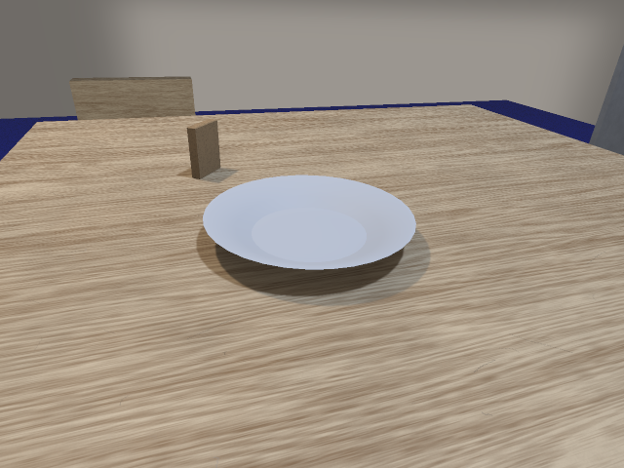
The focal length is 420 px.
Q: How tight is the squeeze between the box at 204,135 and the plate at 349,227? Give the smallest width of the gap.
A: 8.1 cm
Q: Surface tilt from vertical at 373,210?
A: 61°
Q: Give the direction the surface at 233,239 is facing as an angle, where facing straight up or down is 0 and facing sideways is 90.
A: 29°
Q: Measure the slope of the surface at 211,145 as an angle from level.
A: 90°
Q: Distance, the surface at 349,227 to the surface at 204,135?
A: 18.9 cm
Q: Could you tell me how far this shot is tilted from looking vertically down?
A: 62°
